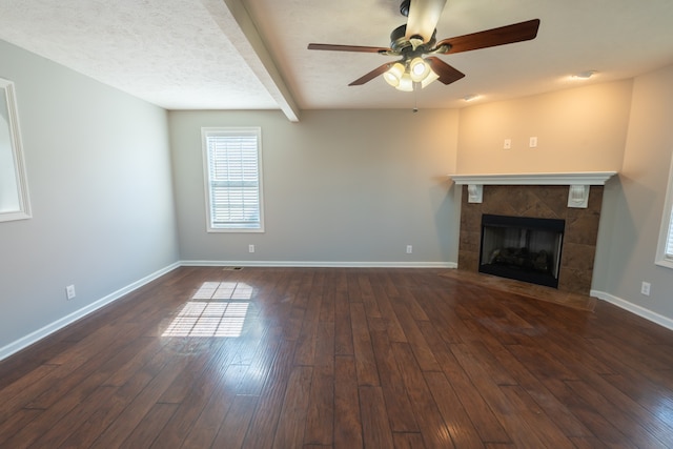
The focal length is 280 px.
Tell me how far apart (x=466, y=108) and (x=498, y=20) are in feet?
7.96

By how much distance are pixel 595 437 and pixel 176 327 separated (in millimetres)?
3177

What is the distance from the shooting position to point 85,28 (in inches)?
81.2

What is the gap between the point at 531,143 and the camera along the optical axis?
3.74 metres

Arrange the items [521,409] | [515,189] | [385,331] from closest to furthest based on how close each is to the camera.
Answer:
[521,409]
[385,331]
[515,189]

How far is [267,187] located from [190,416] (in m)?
3.33

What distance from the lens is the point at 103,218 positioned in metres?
3.16

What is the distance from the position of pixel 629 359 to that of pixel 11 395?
14.5 ft

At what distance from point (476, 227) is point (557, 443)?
3.16 meters

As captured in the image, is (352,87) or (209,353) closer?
(209,353)

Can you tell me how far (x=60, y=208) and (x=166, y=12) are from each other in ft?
6.99

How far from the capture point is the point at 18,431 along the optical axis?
60.5 inches

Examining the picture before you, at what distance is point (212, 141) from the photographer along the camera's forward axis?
14.6ft

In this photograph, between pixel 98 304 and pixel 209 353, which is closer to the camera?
pixel 209 353

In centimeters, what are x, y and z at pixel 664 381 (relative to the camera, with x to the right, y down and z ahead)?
(231, 111, 196)

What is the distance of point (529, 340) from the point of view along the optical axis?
246cm

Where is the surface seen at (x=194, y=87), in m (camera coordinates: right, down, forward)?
(-1.69, -1.62, 3.29)

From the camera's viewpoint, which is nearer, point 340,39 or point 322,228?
point 340,39

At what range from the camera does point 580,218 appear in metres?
3.42

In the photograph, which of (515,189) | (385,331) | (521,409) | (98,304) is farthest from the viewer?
(515,189)

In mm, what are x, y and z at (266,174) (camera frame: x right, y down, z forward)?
(-1119, -808, 4445)

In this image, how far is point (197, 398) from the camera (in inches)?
70.6

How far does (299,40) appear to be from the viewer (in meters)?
2.24
